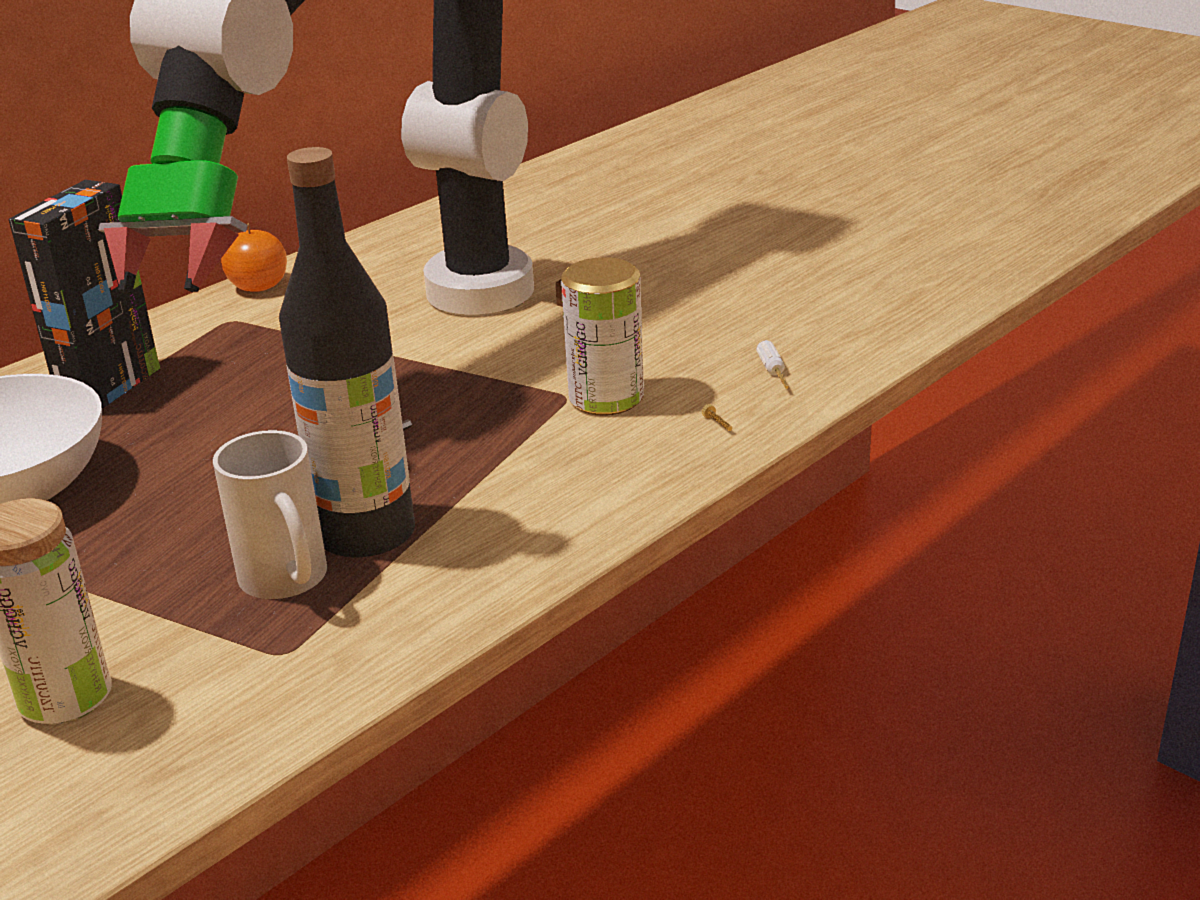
Input: What distance separates the bottle at (343, 375) from the mug at (271, 513)? A rough figure will do.
Output: About 0.1m
Input: Guess how far the bolt at (711, 413) is from the lens. A rough figure will do.
Output: About 1.3m
Input: Distance between the bolt at (711, 413) and point (509, 142) please
A rough figure will do.
Output: About 0.3m
Input: Range to point (12, 466)? A rough figure will do.
Output: About 1.3m
Input: Depth to point (482, 651), please. A rough figure will do.
Output: About 1.0m
Input: What is the depth value of the bottle at (343, 375)? A rough figure will do.
Output: About 1.0m
Input: Is the mug at (271, 513) less than 2m from the camera?
Output: Yes
